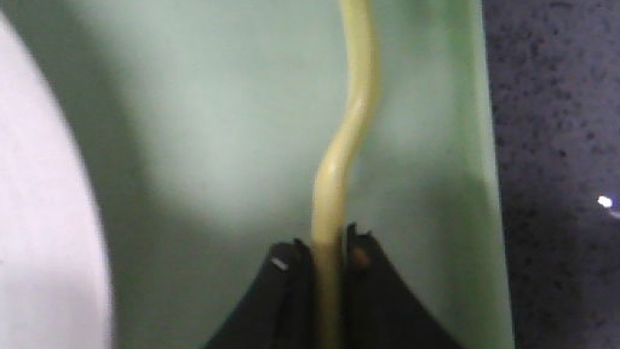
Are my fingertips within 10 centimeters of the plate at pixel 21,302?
Yep
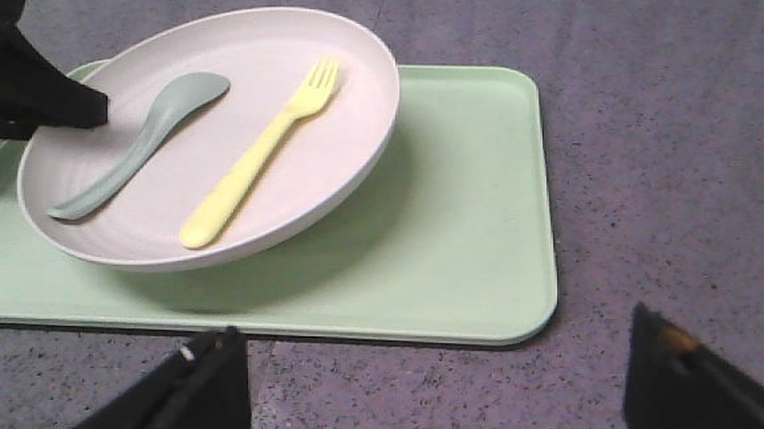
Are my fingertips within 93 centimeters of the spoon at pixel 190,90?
Yep
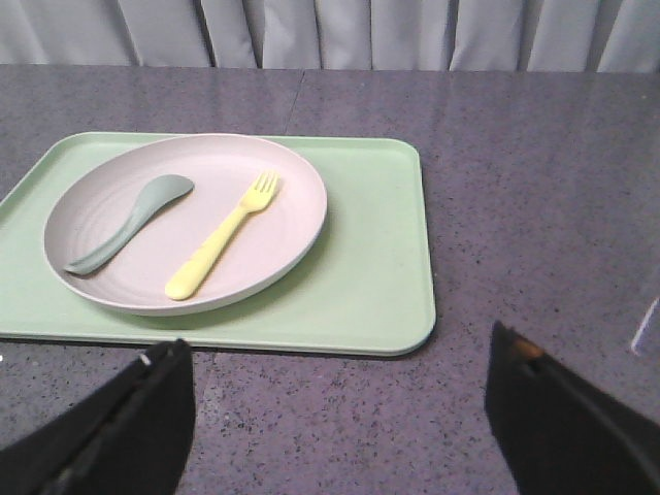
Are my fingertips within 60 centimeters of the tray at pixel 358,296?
Yep
